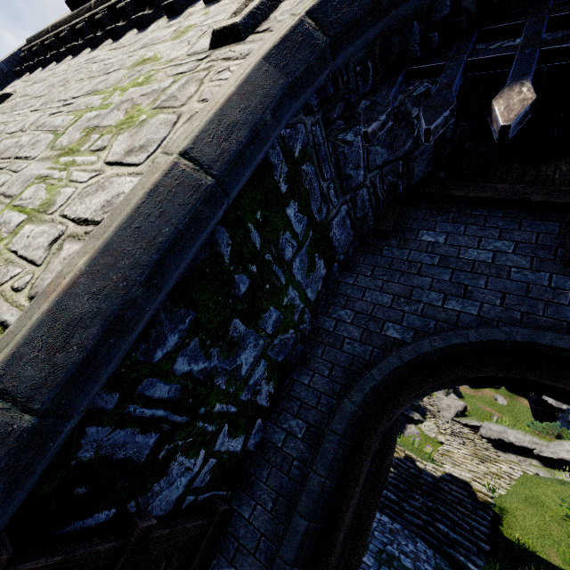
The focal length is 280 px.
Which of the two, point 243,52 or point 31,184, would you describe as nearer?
point 243,52

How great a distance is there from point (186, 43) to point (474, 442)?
24308 mm

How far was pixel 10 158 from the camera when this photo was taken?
4.02 meters

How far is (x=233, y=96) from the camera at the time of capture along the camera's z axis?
1.74 m

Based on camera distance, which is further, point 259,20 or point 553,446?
point 553,446

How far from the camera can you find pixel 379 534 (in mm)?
7273

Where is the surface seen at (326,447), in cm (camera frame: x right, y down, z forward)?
(41, 160, 280)

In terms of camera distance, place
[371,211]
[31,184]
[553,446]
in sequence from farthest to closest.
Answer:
[553,446] > [371,211] > [31,184]

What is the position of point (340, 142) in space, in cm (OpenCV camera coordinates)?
(60, -153, 308)

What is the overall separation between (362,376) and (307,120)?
101 inches

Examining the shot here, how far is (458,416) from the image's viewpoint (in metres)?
21.4

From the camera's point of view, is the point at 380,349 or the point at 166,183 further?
the point at 380,349

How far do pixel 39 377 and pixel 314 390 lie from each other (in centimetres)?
275

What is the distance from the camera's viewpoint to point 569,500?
1123 cm

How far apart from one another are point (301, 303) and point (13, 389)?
257 cm

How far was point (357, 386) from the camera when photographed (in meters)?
2.99

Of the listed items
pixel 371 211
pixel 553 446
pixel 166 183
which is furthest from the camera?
pixel 553 446

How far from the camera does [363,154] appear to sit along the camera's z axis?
3229 mm

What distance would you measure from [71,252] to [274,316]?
1.76 meters

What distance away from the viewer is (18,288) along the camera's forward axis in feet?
6.23

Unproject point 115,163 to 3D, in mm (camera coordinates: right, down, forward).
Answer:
(-1450, -1039, 2436)

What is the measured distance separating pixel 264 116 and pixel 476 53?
83.9 inches

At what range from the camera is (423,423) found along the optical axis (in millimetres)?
19609
